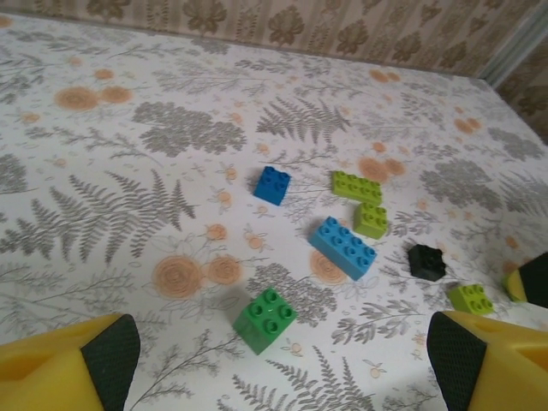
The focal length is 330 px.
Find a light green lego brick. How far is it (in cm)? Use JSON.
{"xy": [370, 217], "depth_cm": 36.7}
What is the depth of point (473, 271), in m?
0.396
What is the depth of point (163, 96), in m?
0.410
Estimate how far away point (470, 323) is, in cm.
8.0
